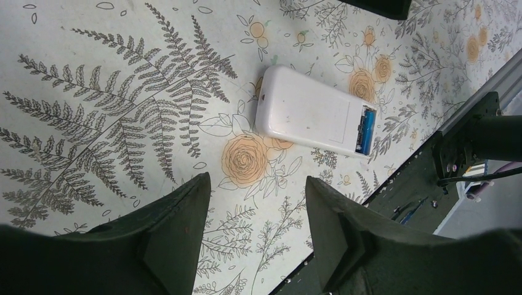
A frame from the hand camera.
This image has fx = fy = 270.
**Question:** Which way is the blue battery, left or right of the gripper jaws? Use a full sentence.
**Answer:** In this image, the blue battery sits on the gripper's right.

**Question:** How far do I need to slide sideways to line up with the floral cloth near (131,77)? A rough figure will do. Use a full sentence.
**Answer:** The sideways correction needed to align the end effector with the floral cloth is 8 cm left.

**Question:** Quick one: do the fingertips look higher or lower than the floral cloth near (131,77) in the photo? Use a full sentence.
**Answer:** In the photo, the fingertips appear lower than the floral cloth near (131,77).

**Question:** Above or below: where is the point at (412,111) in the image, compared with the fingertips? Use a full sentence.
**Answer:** The point at (412,111) appears above the fingertips in the image.

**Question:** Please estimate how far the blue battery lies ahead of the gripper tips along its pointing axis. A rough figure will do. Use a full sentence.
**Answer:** For the fingertips to be even with the blue battery, the arm must advance 11 cm.

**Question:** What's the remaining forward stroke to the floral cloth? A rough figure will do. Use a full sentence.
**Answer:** Depth-wise, along the approach, the floral cloth lies in front of the fingers by 5 cm.

